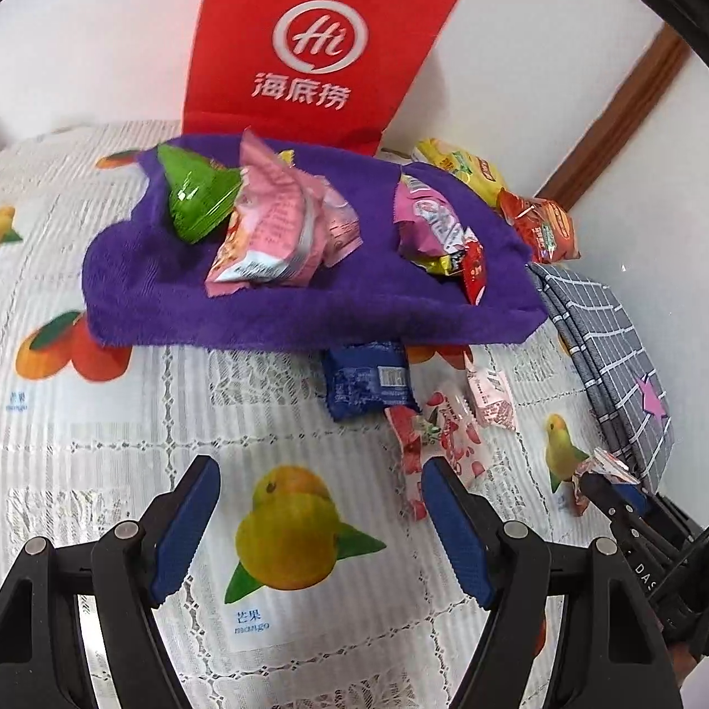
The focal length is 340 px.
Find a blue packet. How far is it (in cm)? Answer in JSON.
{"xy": [368, 378], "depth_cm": 19.6}
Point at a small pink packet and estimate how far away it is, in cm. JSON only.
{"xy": [494, 406], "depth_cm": 21.2}
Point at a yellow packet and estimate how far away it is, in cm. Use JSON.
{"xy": [472, 170], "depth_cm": 39.1}
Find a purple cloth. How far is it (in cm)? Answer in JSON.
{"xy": [142, 278], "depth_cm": 15.5}
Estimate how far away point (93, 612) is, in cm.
10.4
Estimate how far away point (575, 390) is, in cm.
29.2
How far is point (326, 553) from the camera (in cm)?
15.6
